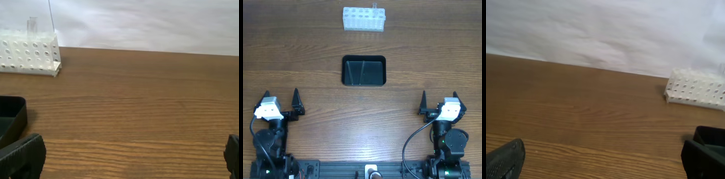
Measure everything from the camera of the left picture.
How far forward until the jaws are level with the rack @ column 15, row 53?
33 cm
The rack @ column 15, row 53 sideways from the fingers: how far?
28 cm to the left
